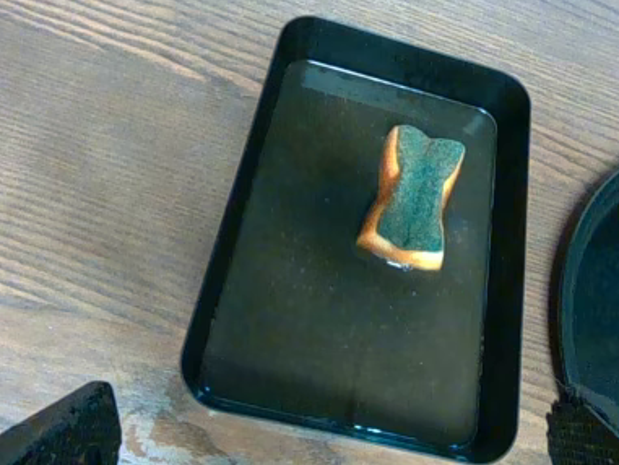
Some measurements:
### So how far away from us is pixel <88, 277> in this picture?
The depth is 12.6 in.

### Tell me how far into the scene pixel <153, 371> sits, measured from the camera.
It's roughly 12.1 in from the lens.

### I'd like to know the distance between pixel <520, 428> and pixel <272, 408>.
My estimate is 6.2 in.

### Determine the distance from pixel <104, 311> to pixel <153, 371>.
About 1.8 in apart.

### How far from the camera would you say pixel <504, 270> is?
13.6 in, roughly.

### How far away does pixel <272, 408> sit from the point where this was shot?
12.1 in or so.

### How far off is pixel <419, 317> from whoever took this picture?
Maybe 13.4 in.

